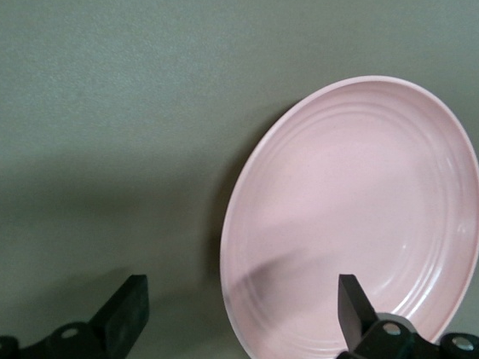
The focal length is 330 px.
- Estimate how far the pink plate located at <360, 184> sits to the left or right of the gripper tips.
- Right by 7.5 centimeters
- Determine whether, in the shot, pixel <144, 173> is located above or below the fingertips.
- Above
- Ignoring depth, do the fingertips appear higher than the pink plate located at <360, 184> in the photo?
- No
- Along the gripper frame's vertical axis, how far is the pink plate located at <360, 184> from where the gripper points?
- Up by 3.9 centimeters
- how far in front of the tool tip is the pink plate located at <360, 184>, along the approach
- 6.2 centimeters
